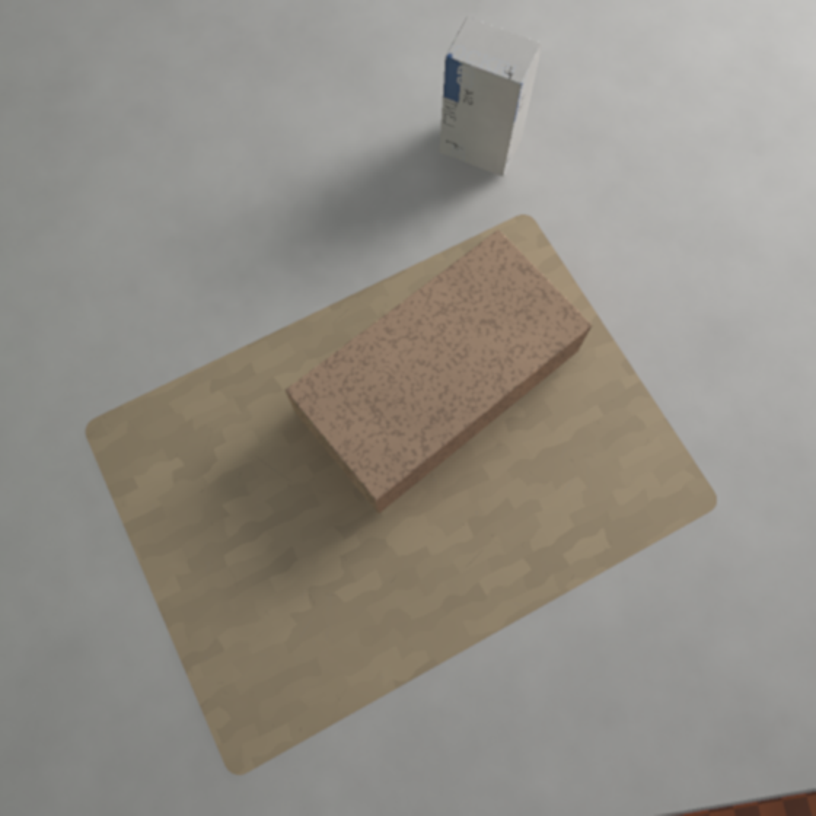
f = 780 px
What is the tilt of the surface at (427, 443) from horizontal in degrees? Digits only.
1
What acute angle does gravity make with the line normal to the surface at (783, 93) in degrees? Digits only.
0
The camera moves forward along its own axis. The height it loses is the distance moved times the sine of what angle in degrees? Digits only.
72
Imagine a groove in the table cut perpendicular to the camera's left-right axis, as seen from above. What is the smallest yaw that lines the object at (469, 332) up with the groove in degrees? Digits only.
51
